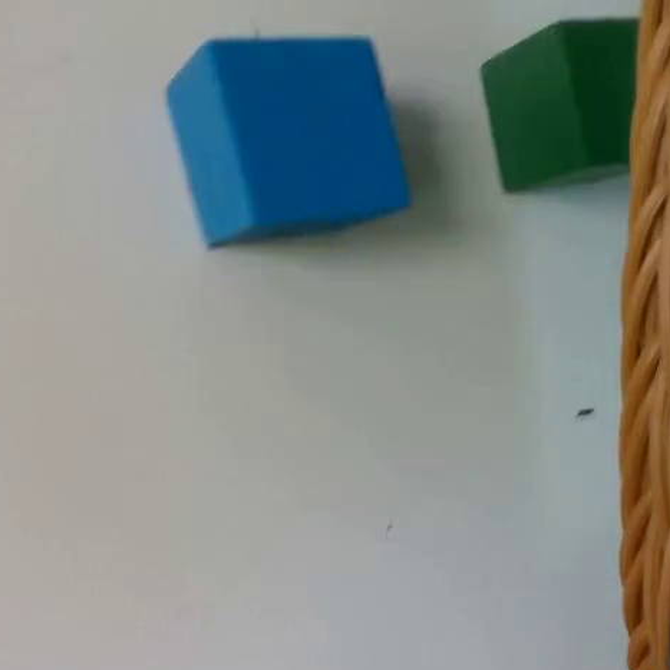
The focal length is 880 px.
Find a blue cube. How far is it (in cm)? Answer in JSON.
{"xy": [290, 149], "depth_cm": 25.2}
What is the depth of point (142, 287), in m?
0.28
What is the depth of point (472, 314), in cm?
34.0
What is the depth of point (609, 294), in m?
0.37
